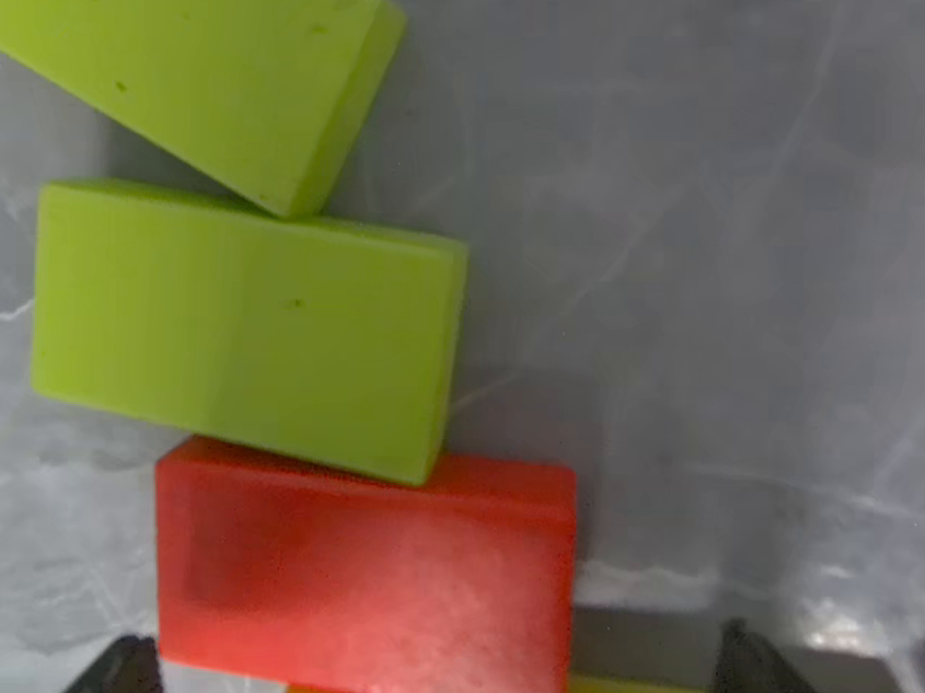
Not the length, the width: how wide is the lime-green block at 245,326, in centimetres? Approx. 3.1 cm.
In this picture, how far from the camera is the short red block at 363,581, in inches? Approx. 4.0 in.
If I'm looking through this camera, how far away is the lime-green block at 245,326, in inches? Approx. 4.0 in.
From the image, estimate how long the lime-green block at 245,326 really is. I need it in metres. Approx. 0.062 m.
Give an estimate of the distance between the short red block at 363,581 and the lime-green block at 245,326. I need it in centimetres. Approx. 3.7 cm.
